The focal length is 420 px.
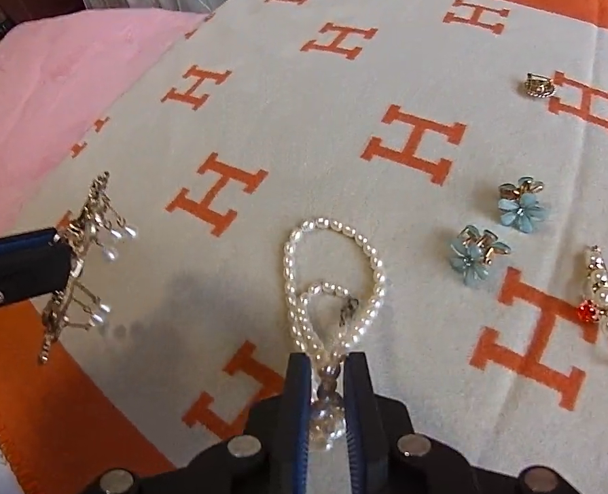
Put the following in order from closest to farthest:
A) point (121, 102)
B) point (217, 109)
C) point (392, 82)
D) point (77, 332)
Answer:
point (77, 332), point (392, 82), point (217, 109), point (121, 102)

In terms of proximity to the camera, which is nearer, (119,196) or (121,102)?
(119,196)

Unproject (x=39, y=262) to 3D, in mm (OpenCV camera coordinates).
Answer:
(-99, 5, 132)

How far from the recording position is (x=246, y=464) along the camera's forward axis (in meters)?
0.075

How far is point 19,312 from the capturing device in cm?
22.0

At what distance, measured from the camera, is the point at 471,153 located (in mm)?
192

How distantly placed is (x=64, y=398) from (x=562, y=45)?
375mm

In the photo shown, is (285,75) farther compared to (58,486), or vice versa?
(285,75)

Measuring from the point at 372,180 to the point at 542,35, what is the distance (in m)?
0.182

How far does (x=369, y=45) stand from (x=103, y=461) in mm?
294

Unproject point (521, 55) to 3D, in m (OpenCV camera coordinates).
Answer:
(0.140, -0.127, 0.224)

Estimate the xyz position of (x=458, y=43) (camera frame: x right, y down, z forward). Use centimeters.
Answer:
(10.3, -13.9, 24.4)

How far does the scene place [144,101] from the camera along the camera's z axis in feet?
0.983

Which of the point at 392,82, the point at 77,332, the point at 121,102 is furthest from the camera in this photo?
the point at 121,102

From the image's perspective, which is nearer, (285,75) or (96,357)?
(96,357)

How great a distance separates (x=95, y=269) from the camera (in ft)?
0.718

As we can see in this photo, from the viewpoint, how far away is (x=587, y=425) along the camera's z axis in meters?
0.115

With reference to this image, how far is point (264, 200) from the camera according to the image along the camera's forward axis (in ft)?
0.686

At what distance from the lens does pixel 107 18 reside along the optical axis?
84.2cm

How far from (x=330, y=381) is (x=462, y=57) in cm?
21.7

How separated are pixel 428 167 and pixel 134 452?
0.191m

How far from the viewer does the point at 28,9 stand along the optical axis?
2.064m

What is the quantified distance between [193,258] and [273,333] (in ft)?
0.201
